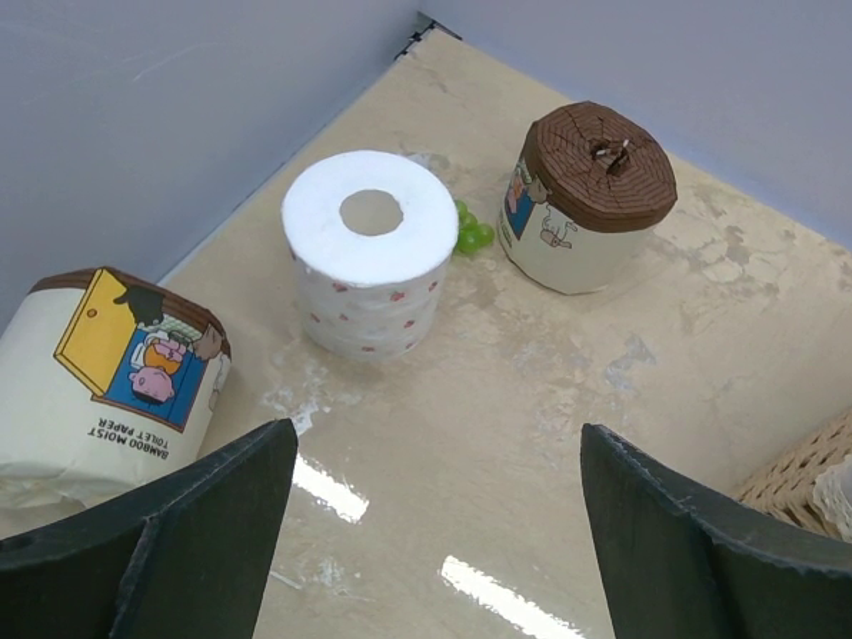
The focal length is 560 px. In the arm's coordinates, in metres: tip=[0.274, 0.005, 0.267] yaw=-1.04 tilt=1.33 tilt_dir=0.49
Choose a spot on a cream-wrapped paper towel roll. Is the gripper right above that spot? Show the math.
Cream-wrapped paper towel roll: at (116, 365)
Where the gripper would land: (388, 561)
Gap right in the picture ≈ -0.153 m
Gap up in the picture ≈ 0.081 m
Picture right, in the arm's axes = (cos(yaw), sin(yaw)) = (cos(-1.04), sin(-1.04)) = (0.506, -0.862)
Picture up, in the arm's axes = (-sin(yaw), cos(yaw)) = (0.862, 0.506)
Move = gap right × picture right + gap up × picture up = -0.153 × (0.506, -0.862) + 0.081 × (0.862, 0.506) = (-0.008, 0.173) m
Target = tip + move = (0.274, 0.005) + (-0.008, 0.173) = (0.266, 0.178) m
Distance to move = √((-0.008)² + 0.173²) = 0.173 m
Lined up (within 0.02 m)? 0.173 ≥ 0.02, so no
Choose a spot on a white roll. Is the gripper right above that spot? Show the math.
White roll: at (369, 289)
Where the gripper would land: (388, 561)
Gap right in the picture ≈ -0.025 m
Gap up in the picture ≈ 0.139 m
Picture right, in the arm's axes = (cos(yaw), sin(yaw)) = (cos(-1.04), sin(-1.04)) = (0.506, -0.862)
Picture up, in the arm's axes = (-sin(yaw), cos(yaw)) = (0.862, 0.506)
Move = gap right × picture right + gap up × picture up = -0.025 × (0.506, -0.862) + 0.139 × (0.862, 0.506) = (0.107, 0.092) m
Target = tip + move = (0.274, 0.005) + (0.107, 0.092) = (0.381, 0.097) m
Distance to move = √(0.107² + 0.092²) = 0.141 m
Lined up (within 0.02 m)? 0.141 ≥ 0.02, so no
